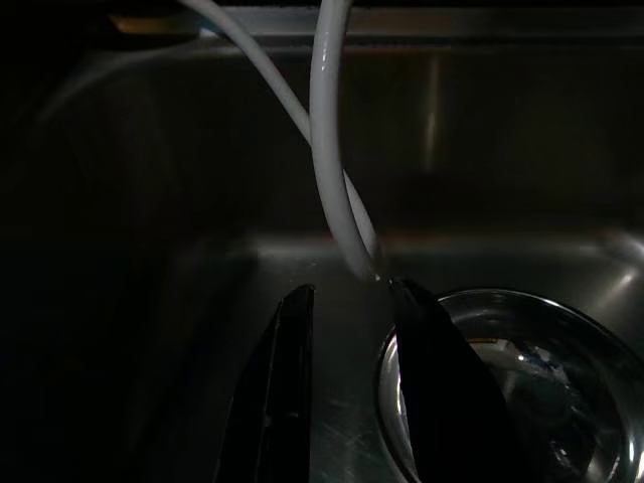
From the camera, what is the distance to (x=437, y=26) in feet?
0.905

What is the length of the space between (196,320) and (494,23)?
1.024ft

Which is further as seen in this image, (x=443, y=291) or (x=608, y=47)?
(x=443, y=291)

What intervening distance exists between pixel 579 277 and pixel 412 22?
0.869 ft

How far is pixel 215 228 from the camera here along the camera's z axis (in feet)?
1.183

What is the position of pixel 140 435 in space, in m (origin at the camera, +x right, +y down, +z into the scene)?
(-0.122, 0.137, 0.274)

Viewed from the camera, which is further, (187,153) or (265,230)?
(265,230)

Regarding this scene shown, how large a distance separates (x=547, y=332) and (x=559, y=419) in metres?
0.058

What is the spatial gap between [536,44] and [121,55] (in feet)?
0.905

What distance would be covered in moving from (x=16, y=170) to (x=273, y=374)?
191 millimetres

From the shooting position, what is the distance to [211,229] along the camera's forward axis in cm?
36.0

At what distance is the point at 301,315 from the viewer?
0.090 meters

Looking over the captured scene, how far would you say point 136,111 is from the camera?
0.863 feet

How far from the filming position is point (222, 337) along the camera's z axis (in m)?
0.328

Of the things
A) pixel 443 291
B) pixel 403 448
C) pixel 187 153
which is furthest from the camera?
pixel 443 291

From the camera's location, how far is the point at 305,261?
1.218ft

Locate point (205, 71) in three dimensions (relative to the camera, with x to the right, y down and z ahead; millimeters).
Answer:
(-76, -106, 268)

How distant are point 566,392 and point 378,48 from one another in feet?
0.870

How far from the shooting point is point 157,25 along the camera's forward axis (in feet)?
0.861

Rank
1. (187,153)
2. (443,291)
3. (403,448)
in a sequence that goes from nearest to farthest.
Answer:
1. (403,448)
2. (187,153)
3. (443,291)

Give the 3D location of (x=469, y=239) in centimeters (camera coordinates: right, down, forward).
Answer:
(14.0, 0.6, 38.2)

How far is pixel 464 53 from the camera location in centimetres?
27.9

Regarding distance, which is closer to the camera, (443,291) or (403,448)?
(403,448)
